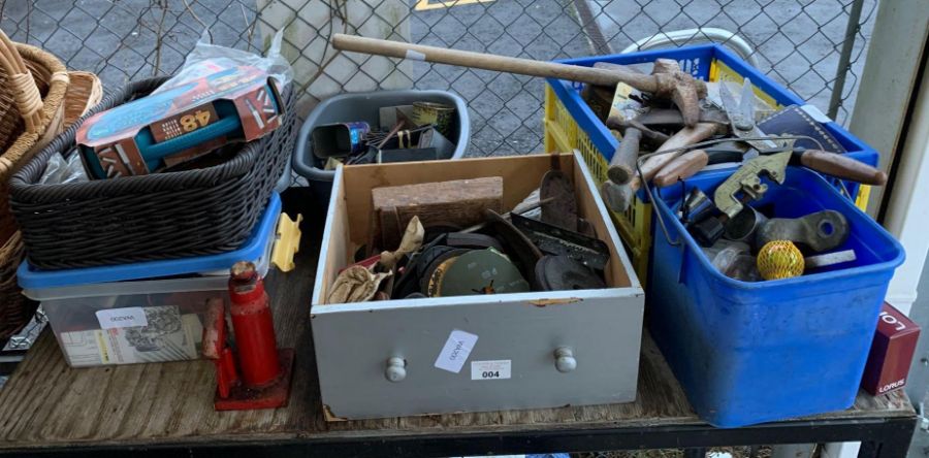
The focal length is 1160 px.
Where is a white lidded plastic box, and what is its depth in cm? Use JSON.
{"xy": [140, 301], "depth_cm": 165.8}
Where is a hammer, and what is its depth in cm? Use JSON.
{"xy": [599, 76], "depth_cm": 186.5}
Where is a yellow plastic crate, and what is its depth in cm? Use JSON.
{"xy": [599, 164], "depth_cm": 182.5}
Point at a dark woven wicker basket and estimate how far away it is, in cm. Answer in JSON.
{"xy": [147, 202], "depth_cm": 155.2}
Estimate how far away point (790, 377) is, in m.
1.506
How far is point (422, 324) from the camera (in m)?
1.500
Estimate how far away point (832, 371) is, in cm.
151.0
